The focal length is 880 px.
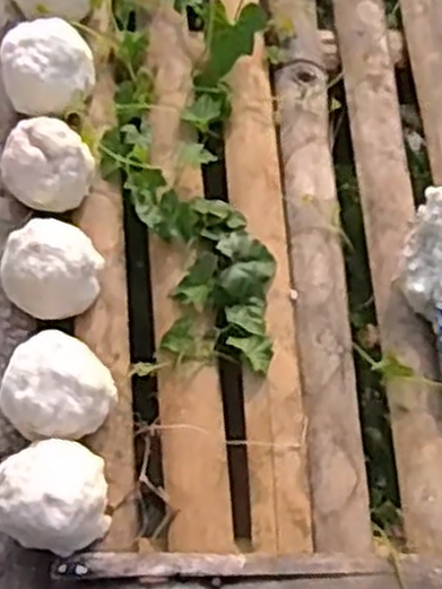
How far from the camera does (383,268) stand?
66.8cm

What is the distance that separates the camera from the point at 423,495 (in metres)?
0.581

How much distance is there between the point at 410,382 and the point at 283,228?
0.152m

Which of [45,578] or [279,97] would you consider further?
[279,97]

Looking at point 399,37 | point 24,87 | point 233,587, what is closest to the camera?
point 233,587

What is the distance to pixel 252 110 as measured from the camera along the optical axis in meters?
0.722

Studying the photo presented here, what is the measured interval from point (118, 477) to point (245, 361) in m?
0.121

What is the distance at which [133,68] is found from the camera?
0.724 m

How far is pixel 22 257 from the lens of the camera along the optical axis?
0.601 meters

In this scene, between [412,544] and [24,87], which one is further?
[24,87]

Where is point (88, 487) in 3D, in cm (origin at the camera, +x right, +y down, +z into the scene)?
(-8.2, 12.0, 53.4)

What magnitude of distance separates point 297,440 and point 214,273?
0.135 metres

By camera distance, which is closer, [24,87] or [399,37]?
[24,87]

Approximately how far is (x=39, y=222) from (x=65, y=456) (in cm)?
17.2

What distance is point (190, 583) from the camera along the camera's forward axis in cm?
53.6

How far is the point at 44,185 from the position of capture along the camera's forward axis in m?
0.643

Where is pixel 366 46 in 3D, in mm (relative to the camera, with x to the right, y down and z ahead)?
(117, -196, 758)

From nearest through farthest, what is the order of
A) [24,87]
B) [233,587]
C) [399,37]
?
[233,587]
[24,87]
[399,37]

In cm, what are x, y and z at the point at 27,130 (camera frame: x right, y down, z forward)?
(-13.7, -11.4, 64.6)

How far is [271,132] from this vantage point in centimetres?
71.7

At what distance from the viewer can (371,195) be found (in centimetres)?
69.5

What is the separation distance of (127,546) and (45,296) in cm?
17.8

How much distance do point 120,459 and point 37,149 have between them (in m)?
0.227
